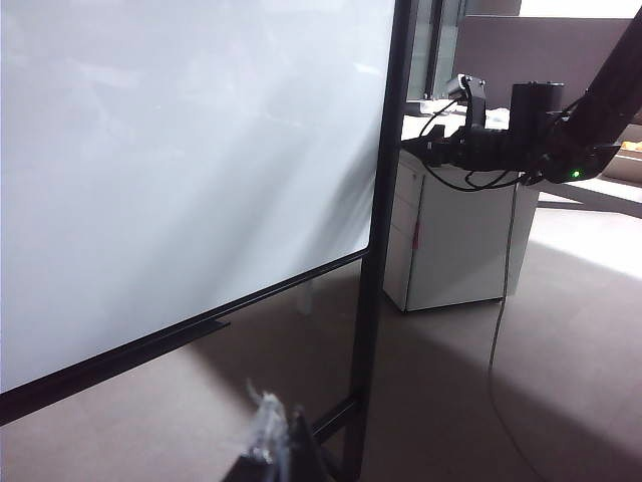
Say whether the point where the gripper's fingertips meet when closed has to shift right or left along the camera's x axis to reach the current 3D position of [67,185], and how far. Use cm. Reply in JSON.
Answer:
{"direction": "left", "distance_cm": 22.2}

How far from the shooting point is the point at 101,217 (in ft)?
1.43

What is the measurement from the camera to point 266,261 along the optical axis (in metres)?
0.61

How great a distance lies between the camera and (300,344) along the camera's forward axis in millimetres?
1653

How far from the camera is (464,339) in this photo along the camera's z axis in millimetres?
1723

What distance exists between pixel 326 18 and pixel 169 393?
121.4 cm

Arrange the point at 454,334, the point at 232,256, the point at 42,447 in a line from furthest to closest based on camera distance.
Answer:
the point at 454,334
the point at 42,447
the point at 232,256

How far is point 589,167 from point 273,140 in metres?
0.40

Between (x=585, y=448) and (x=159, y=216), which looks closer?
(x=159, y=216)

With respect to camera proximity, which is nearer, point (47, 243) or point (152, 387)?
point (47, 243)

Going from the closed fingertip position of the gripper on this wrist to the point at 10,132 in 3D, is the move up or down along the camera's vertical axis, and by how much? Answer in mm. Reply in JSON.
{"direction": "up", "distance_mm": 126}

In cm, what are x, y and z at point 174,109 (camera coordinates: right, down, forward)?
(-15.3, -13.0, 45.1)

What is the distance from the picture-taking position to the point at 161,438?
124.0cm

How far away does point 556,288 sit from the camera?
7.019 feet

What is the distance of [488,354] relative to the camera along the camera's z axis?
164.9 centimetres

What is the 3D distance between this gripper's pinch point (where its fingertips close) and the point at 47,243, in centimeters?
39.7

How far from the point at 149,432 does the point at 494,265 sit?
1.43 metres

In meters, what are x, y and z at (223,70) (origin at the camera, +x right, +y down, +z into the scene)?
(-0.111, -0.179, 0.476)

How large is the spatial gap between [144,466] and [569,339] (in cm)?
153.0

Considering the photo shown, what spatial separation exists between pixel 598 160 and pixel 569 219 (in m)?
2.76

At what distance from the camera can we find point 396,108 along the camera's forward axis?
2.275 ft

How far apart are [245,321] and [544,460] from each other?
108.6 cm

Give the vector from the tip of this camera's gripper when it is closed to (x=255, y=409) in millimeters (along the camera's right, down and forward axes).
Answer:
(-211, 458, 1261)

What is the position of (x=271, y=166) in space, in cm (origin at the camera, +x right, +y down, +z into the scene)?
(-7.2, -9.4, 56.4)

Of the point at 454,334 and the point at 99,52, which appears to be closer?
the point at 99,52

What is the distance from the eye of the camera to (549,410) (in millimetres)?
1409

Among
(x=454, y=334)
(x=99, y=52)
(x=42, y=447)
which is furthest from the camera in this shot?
(x=454, y=334)
